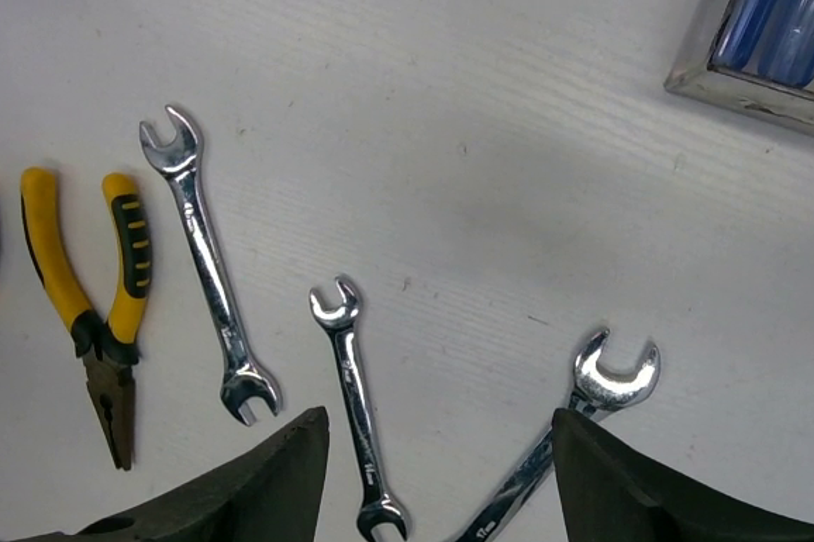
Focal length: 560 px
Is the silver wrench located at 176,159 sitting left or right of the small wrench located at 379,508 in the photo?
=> Left
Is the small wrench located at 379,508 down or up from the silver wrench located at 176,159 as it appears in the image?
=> Down
